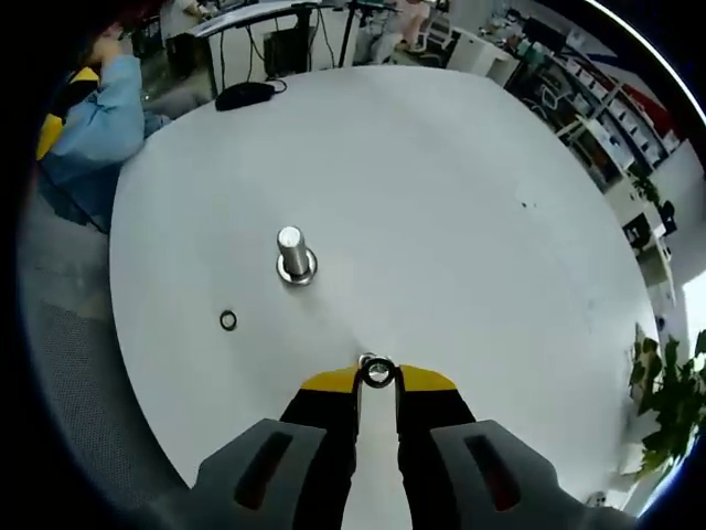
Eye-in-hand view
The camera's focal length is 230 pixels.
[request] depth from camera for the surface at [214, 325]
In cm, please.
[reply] around 17.4 cm
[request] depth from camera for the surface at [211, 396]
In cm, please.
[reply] around 14.7 cm
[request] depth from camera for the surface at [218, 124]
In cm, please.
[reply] around 27.3 cm
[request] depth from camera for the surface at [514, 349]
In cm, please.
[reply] around 21.5 cm
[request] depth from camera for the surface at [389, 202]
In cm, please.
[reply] around 25.7 cm
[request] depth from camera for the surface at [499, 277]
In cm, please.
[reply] around 24.6 cm
